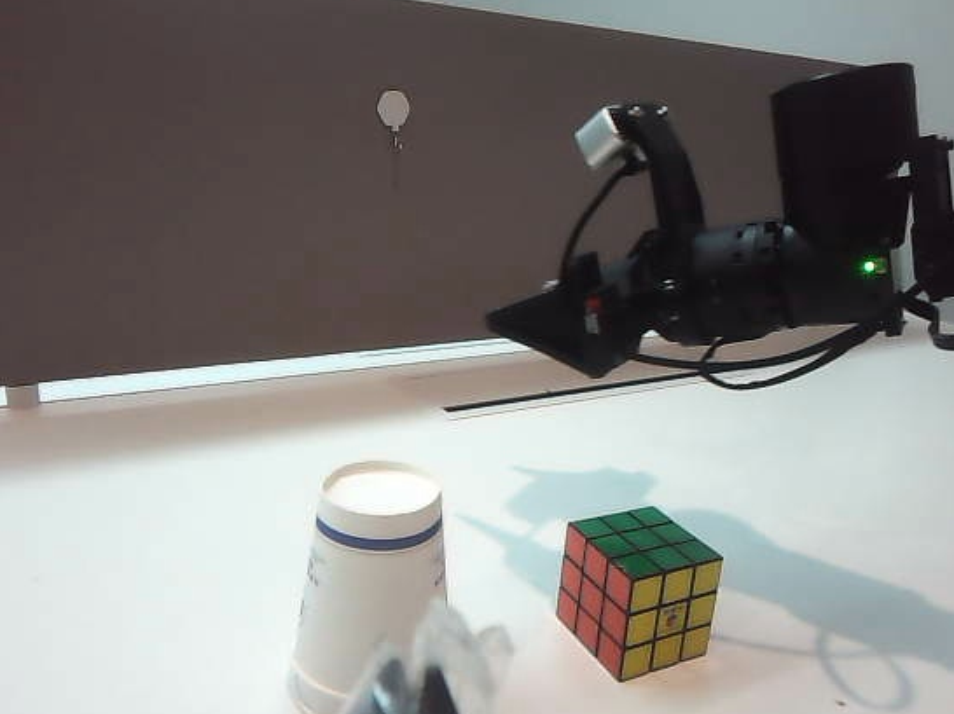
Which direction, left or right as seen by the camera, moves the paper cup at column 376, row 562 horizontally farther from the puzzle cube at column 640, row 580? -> left
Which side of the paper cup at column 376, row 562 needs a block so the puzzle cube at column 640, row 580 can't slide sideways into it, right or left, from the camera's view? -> right
